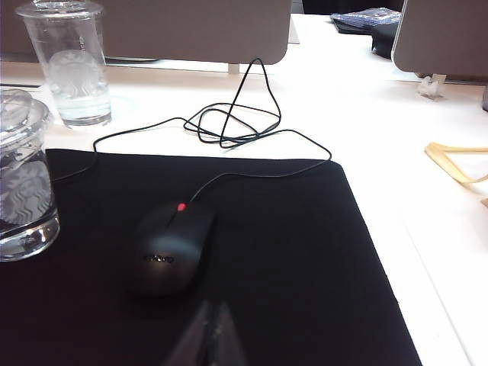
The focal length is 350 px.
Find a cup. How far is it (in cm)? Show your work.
Location: (29, 221)
Endpoints: (29, 94), (29, 256)
Apparent span = 256 - 94 = 162 px
Real span: about 12.6 cm
Distance from the camera = focal length * real span / apparent span = 350 * 12.6 / 162 = 27.2 cm
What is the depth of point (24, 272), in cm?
26.4
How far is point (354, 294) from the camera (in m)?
0.26
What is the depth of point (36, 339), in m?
0.22
